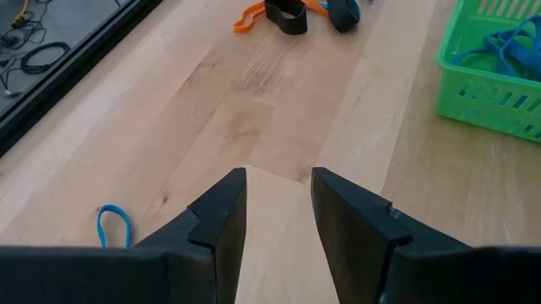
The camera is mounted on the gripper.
the 3d offset from hand to the green basket near 507,104 in hand frame
Reply in plain English. I'd say 14.2 centimeters to the right, 0.8 centimeters up and 8.4 centimeters forward.
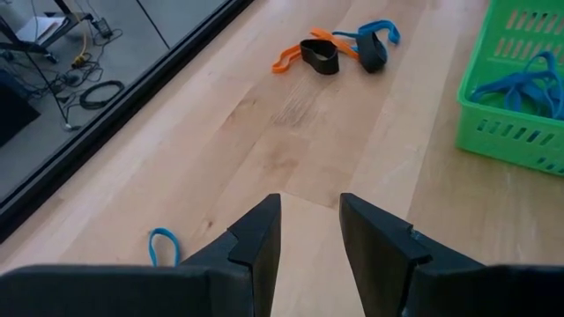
the 3d offset from hand to the green basket near 509,136 in hand frame
Reply in plain English. I'd say 13.9 centimeters to the right, 0.7 centimeters up and 8.6 centimeters forward.
